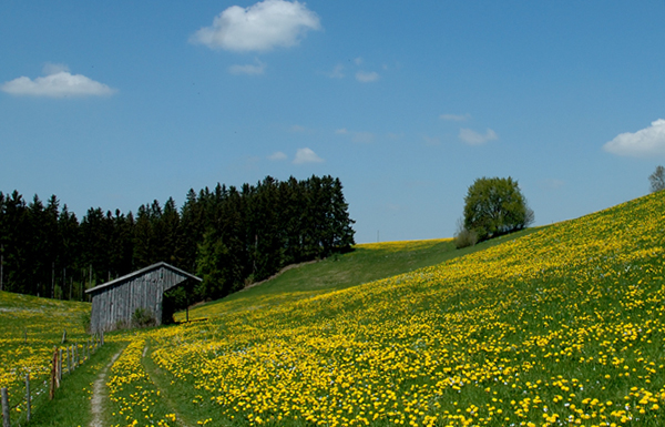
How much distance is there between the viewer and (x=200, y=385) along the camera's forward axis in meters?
16.8

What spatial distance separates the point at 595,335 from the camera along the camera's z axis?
46.5 feet

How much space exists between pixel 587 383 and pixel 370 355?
8103 mm

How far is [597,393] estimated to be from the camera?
9.95 metres

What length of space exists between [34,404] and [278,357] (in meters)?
8.84

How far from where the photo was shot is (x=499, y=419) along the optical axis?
9.69 m

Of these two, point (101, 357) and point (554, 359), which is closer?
point (554, 359)

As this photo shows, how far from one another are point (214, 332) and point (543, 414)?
31165 mm

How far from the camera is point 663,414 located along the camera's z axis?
8.39 m

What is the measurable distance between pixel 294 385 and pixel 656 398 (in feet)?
31.6

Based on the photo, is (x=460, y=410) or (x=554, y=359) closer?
(x=460, y=410)

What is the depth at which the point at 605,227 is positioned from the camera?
40688mm

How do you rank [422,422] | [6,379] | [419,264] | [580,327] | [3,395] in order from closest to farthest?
[422,422] → [3,395] → [580,327] → [6,379] → [419,264]

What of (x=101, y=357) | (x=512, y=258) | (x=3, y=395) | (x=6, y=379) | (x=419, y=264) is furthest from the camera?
(x=419, y=264)

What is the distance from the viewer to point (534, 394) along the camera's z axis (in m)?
10.6

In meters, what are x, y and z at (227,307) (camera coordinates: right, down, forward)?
(-16.16, 14.53, 73.38)

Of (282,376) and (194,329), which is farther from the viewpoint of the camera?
(194,329)

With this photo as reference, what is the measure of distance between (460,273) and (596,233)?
12089mm

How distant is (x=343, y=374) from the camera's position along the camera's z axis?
15.1 metres

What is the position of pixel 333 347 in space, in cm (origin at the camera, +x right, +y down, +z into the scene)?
(2, 561, 1991)

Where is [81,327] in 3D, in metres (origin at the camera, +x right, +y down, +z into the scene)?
(-28.15, 12.80, 53.34)

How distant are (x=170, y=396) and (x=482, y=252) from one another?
3970cm

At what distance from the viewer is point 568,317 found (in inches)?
687
